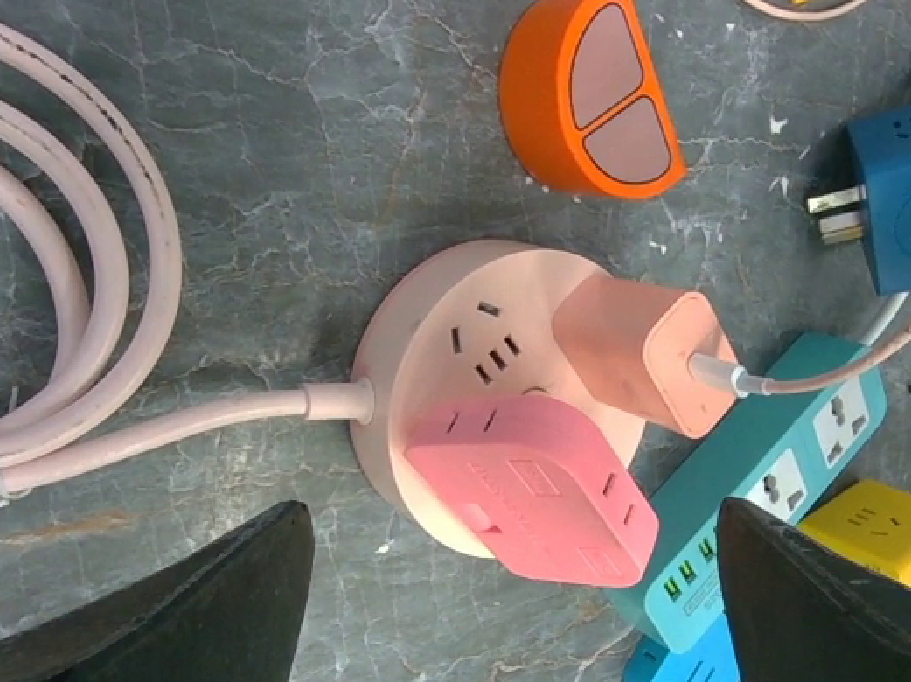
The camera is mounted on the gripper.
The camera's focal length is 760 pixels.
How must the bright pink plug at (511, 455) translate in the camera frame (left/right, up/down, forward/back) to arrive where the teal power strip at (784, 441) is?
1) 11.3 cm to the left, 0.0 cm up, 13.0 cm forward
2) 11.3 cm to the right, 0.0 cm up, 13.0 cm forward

2

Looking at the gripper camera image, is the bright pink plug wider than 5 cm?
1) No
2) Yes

2

